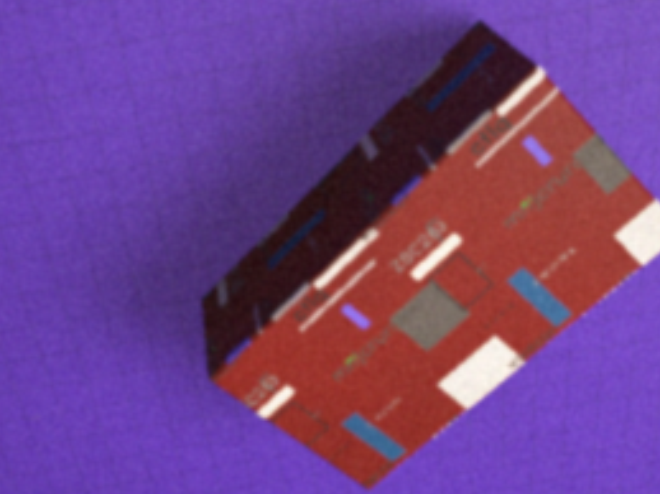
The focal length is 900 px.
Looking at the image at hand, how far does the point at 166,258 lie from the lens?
24.9 centimetres

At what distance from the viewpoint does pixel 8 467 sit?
273 millimetres

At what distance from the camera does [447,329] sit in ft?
0.735

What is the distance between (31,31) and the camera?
0.217 metres

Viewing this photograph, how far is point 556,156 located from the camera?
207mm

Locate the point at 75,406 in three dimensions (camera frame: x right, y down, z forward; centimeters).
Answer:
(-7.8, 4.8, 26.6)

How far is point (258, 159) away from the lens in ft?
0.790

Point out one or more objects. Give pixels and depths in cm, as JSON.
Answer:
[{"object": "box", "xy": [429, 263], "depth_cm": 21.5}]

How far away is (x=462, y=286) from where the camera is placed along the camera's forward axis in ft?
0.719

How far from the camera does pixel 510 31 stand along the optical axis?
0.237 metres
